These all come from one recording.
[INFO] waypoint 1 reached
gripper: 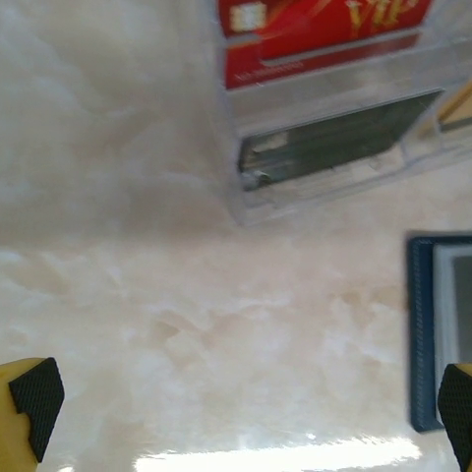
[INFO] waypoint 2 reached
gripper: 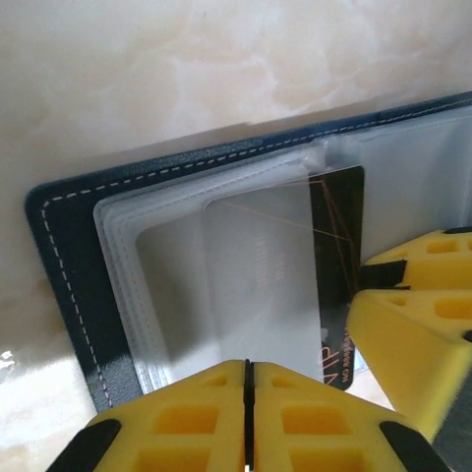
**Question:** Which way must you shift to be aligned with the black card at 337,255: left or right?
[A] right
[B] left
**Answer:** A

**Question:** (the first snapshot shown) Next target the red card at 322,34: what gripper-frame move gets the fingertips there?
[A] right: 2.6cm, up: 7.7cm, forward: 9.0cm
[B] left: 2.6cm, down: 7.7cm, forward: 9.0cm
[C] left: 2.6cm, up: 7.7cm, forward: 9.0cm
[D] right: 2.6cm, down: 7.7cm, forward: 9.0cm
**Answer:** A

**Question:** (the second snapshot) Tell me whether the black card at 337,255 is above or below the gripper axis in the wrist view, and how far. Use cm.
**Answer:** up: 1.3cm

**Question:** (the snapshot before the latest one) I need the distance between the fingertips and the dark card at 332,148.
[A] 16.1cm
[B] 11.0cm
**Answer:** B

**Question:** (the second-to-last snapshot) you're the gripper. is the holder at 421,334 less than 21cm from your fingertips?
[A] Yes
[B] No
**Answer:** A

